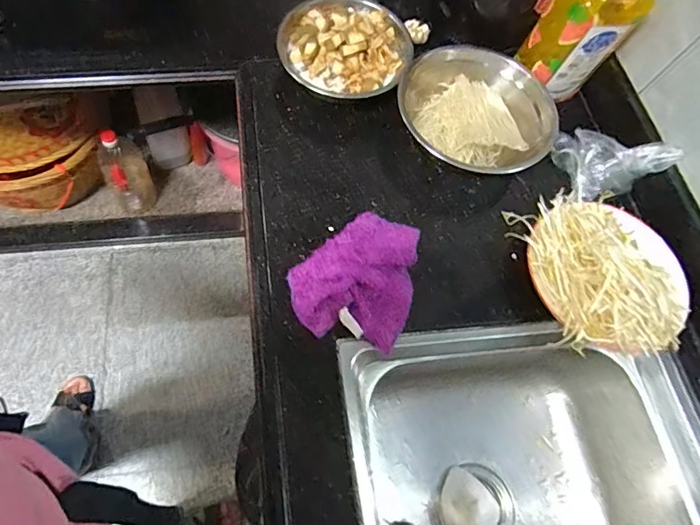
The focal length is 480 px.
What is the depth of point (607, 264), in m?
0.585
